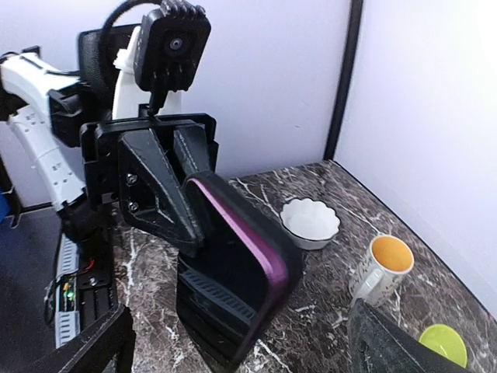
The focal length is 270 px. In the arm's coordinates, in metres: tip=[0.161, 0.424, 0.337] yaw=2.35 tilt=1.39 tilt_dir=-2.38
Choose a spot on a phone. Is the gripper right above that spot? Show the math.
Phone: at (244, 273)
Going straight down, the gripper lands at: (239, 336)
Error right in the image ≈ 0.000 m
Error up in the image ≈ 0.017 m
Image right, in the arm's axes = (cos(yaw), sin(yaw)) = (cos(2.35), sin(2.35)) = (-0.703, 0.711)
Image up, in the arm's axes = (-sin(yaw), cos(yaw)) = (-0.711, -0.703)
Move = error right × image right + error up × image up = 0.000 × (-0.703, 0.711) + 0.017 × (-0.711, -0.703) = (-0.012, -0.012) m
New position = tip + move = (0.161, 0.424) + (-0.012, -0.012) = (0.149, 0.412) m
Length of the move = √((-0.012)² + (-0.012)²) = 0.017 m
Lined up (within 0.02 m)? 0.017 < 0.02, so yes
